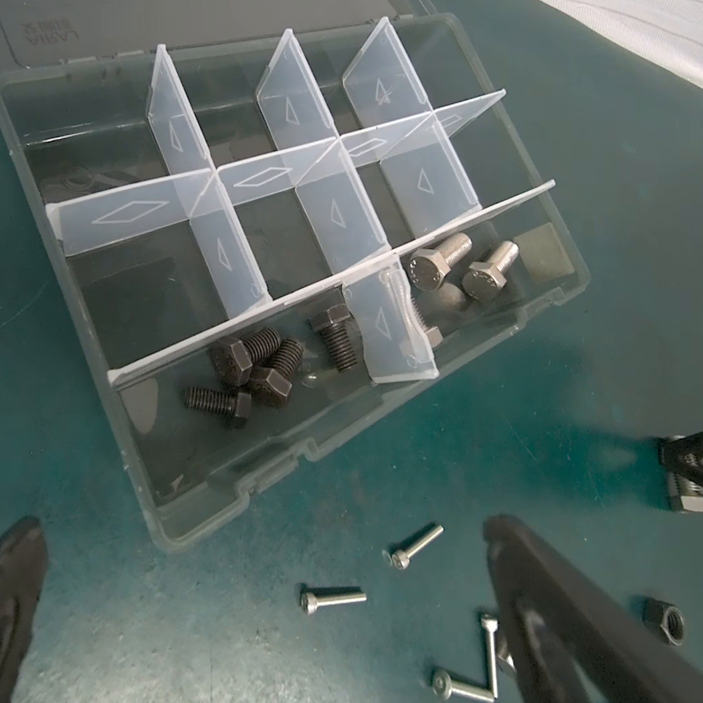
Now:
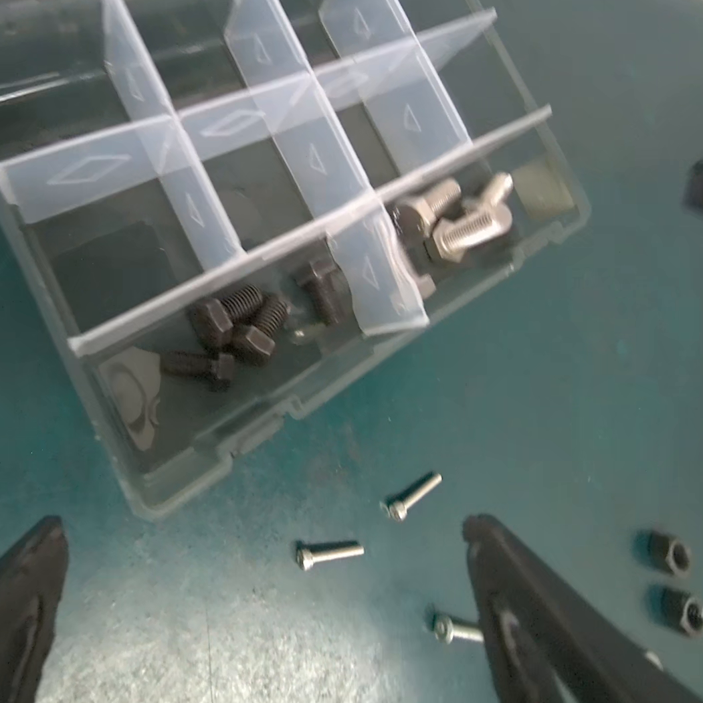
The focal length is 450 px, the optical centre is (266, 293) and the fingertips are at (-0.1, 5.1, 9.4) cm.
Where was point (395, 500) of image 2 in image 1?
[398, 549]
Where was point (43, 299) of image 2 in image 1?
[85, 332]
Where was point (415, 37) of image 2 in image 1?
[431, 109]
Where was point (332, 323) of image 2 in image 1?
[344, 369]
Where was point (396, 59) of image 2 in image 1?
[413, 127]
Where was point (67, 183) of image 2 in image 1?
[108, 223]
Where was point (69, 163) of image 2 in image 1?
[114, 206]
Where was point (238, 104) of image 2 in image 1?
[268, 160]
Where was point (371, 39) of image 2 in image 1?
[389, 106]
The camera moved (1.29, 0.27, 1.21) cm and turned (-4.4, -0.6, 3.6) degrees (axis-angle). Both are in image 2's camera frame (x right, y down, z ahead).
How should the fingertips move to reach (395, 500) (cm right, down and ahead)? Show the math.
In image 1: (398, 549)
Lens distortion: small
Corrected for the turn = (398, 549) rotated by (4.4, 0.6, -3.6) degrees = (412, 497)
Parallax in x = 412 - 395 = 17 px
Pixels from centre = 412 - 266 = 146 px
Depth = (focal length * move right - pixels from centre * move ahead) / parallax = (450 * 1.29 - 146 * 1.21) / 17 = (580.5 - 176.66) / 17 = 403.84 / 17 = 23.8 cm
Right of the camera ~ 6.8 cm
Down from the camera ~ 10.2 cm
From the fingertips = (right, down, depth) - fingertips = (6.8, 10.2, 23.8) - (-0.1, 5.1, 9.4) = (6.9, 5.1, 14.4) cm
If I closed now, would that point be between the fingertips? no
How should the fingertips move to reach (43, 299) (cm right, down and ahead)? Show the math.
In image 1: (85, 332)
Lens distortion: small
Corrected for the turn = (85, 332) rotated by (4.4, 0.6, -3.6) degrees = (93, 308)
Parallax in x = 93 - 43 = 50 px
Pixels from centre = 93 - 266 = -173 px
Depth = (focal length * move right - pixels from centre * move ahead) / parallax = (450 * 1.29 - (-173) * 1.21) / 50 = (580.5 - (-209.33)) / 50 = 789.83 / 50 = 15.8 cm
Right of the camera = (x - centre x) * depth / focal length = (43 - 266) * 15.8 / 450 = -7.8 cm
Down from the camera = (y - centre y) * depth / focal length = (299 - 293) * 15.8 / 450 = 0.2 cm
From the fingertips = (right, down, depth) - fingertips = (-7.8, 0.2, 15.8) - (-0.1, 5.1, 9.4) = (-7.7, -4.9, 6.4) cm
If I closed now, would that point be between the fingertips? no
